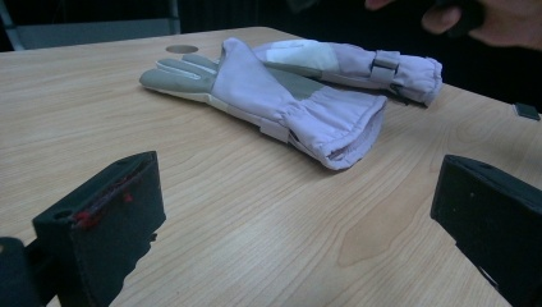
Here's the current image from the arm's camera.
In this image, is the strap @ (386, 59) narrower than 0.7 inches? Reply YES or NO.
NO
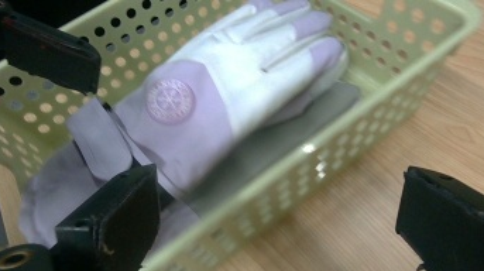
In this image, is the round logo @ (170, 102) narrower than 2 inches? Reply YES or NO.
YES
